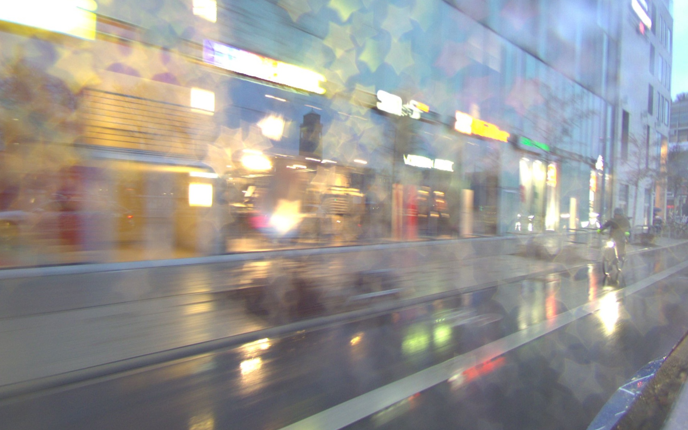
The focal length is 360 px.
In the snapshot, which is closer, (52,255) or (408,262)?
(52,255)

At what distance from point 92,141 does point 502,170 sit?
51.7ft

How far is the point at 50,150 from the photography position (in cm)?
659

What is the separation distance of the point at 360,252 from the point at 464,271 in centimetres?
328

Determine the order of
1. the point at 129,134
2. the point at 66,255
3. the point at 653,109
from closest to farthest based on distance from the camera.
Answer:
the point at 66,255
the point at 129,134
the point at 653,109

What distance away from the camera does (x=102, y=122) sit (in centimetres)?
704

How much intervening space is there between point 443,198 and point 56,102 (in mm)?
12647

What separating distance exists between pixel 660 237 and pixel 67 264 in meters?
28.2

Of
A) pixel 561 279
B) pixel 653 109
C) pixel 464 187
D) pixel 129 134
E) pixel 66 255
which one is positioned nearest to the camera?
pixel 66 255

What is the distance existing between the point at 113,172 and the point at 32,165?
1.26 m

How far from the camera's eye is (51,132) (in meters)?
6.59

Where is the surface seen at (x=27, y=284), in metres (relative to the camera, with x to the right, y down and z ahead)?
(-5.34, 1.13, 6.06)

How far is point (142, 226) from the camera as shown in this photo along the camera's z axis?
7.62 metres

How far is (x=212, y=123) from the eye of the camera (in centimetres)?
840

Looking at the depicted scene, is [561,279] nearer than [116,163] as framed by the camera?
No

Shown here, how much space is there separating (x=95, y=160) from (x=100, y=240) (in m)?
1.52

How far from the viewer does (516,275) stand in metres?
8.47

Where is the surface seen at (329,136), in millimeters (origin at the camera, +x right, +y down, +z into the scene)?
(-417, -2225, 10506)

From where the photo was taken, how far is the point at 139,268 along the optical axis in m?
7.51

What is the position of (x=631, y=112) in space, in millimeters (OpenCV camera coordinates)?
(22600, -7780, 28447)

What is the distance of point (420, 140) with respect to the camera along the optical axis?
59.4 ft

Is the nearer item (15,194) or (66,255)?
(15,194)

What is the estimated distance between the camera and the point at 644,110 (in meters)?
30.3
